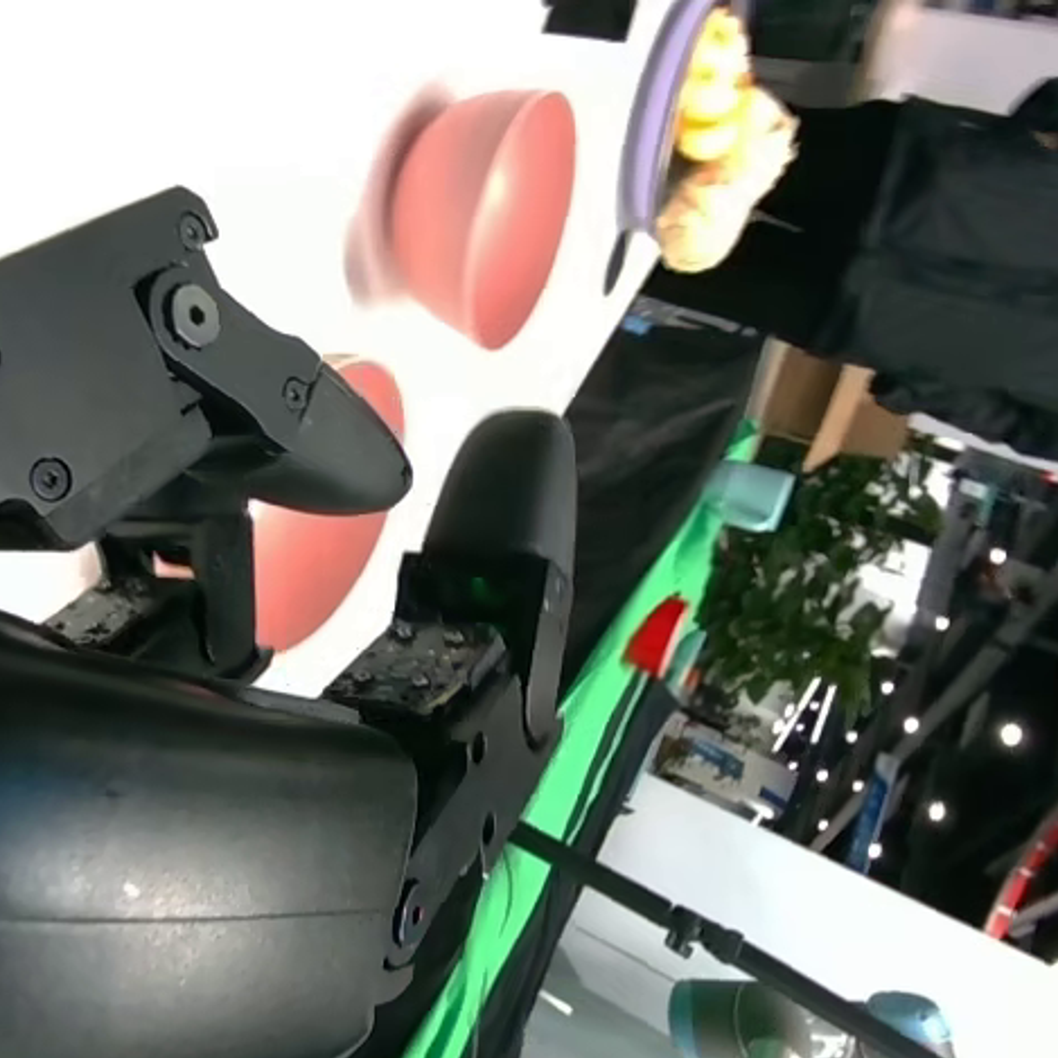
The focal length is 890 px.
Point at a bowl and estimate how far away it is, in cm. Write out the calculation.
Location: (483, 181)
Edges: (452, 326), (504, 90)
Apparent span = sqrt((504 - 452)^2 + (326 - 90)^2) = 242 px
True span ≈ 10.0 cm
Depth = focal length * true span / apparent span = 890 * 10.0 / 242 = 36.8 cm
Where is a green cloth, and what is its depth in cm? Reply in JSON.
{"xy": [684, 569], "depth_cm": 105.1}
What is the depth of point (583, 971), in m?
1.66
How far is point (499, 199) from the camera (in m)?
0.45
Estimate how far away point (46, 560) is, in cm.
29.0
